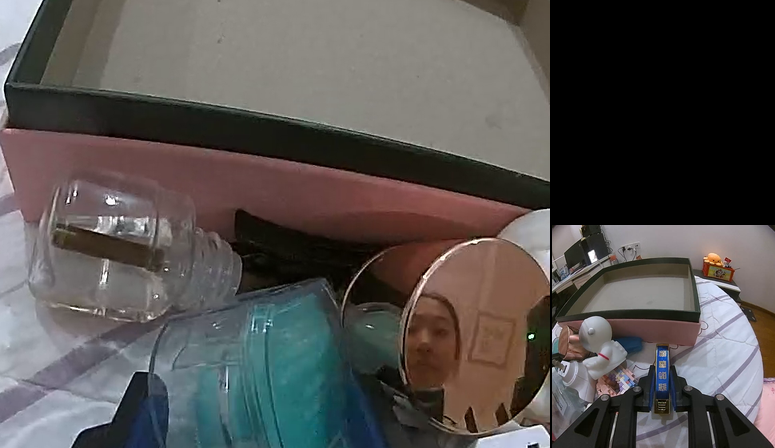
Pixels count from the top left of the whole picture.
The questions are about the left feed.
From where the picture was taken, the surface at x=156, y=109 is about 11.0 centimetres away.
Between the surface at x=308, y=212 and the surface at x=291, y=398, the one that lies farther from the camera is the surface at x=308, y=212.
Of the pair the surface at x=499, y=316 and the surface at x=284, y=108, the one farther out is the surface at x=284, y=108.
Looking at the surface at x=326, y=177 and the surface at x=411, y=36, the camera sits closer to the surface at x=326, y=177.
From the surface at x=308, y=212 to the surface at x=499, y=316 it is 6.2 centimetres.
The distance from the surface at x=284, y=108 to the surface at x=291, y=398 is 12.6 centimetres.
